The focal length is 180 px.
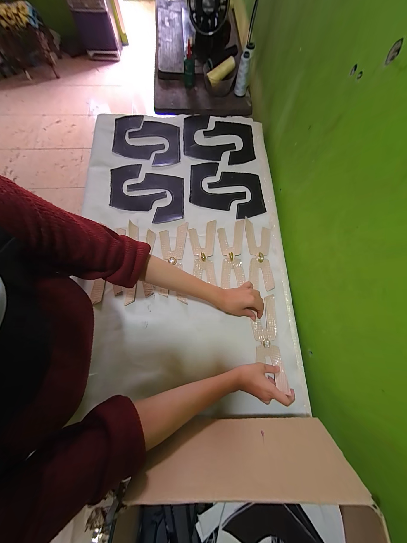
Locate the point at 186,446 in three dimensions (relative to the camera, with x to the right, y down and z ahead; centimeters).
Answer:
(-3.0, 30.4, 30.9)

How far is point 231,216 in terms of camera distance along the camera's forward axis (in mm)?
567

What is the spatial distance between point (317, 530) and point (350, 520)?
0.076 meters

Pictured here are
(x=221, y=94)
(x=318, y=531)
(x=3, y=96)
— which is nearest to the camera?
(x=318, y=531)

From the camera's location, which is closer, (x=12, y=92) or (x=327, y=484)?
(x=327, y=484)

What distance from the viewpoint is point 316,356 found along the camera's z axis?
0.467m

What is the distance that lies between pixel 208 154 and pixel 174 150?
4.91 inches

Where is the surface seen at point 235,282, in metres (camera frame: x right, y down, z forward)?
(0.091, 0.032, 0.504)

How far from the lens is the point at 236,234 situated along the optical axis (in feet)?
1.787

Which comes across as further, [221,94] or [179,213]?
[221,94]

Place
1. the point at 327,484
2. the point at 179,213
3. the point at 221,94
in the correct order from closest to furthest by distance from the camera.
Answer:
the point at 327,484, the point at 179,213, the point at 221,94

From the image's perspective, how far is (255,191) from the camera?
587 mm

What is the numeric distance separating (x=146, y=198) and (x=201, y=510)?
73.0 cm

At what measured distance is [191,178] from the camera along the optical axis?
60.1 centimetres

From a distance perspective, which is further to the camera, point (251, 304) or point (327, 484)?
point (251, 304)

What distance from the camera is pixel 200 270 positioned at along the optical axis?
509mm

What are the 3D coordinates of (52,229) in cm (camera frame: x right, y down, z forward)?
(-18.4, -5.1, 21.6)

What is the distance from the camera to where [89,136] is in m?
1.544

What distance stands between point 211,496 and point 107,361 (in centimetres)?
32.5

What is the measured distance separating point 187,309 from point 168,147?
571 millimetres

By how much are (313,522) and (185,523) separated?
0.218 metres

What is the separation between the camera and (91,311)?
0.288 metres

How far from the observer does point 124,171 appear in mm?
596
